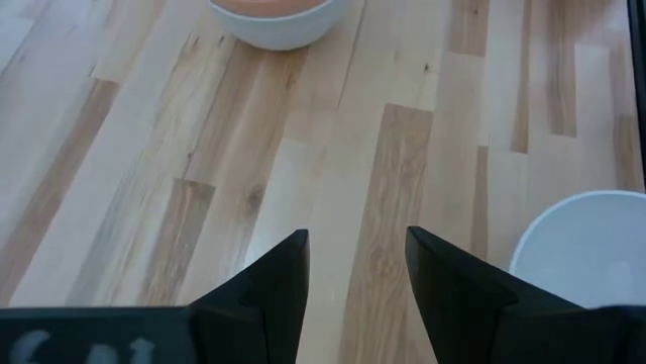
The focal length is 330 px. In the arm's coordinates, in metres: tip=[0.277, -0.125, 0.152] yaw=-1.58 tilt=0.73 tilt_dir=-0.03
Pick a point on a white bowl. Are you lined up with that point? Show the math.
White bowl: at (284, 33)
Spot straight below the gripper: (335, 285)
Error right in the image: about -0.045 m
Error up in the image: about 0.204 m
Image right, in the arm's axes = (cos(yaw), sin(yaw)) = (cos(-1.58), sin(-1.58)) = (-0.009, -1.000)
Image up, in the arm's axes = (-sin(yaw), cos(yaw)) = (1.000, -0.009)
Move = error right * image right + error up * image up = -0.045 * (-0.009, -1.000) + 0.204 * (1.000, -0.009) = (0.204, 0.043) m
Goal = tip + move = (0.277, -0.125) + (0.204, 0.043) = (0.481, -0.082) m
Distance to move = sqrt(0.204^2 + 0.043^2) = 0.208 m
Lined up (within 0.02 m)? 0.208 >= 0.02, so no
